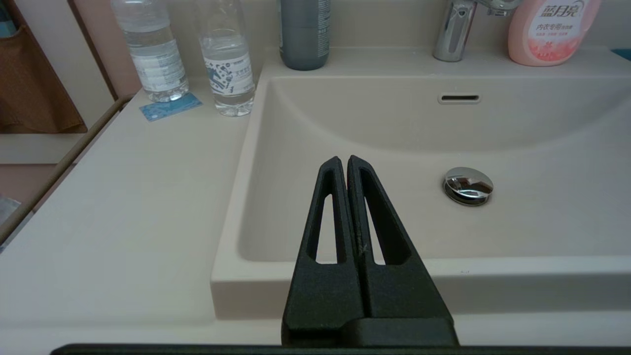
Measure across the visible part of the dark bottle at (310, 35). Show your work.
Physical span ~ 6.9 cm
Opposite edges: (280, 35), (329, 35)
Span in pixels = 329 - 280 = 49 px
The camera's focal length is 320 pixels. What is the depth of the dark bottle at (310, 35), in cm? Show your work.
Distance from the camera = focal length * physical span / span in pixels = 320 * 6.9 / 49 = 45.1 cm
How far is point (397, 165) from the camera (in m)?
0.493
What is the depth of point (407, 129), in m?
0.499
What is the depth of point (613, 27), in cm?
51.8
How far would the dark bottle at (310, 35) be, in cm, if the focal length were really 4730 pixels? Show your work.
Distance from the camera = focal length * physical span / span in pixels = 4730 * 6.9 / 49 = 666.1 cm
